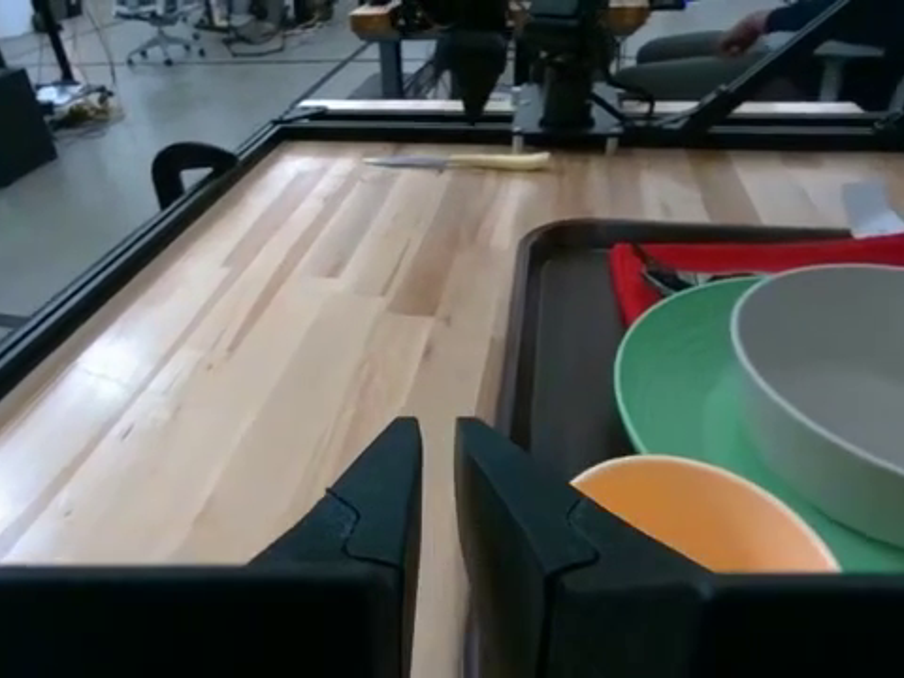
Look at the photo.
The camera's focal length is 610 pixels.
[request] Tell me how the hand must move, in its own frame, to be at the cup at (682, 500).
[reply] Right by 99 mm / down by 76 mm / forward by 95 mm
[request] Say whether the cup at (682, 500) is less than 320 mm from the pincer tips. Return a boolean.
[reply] True
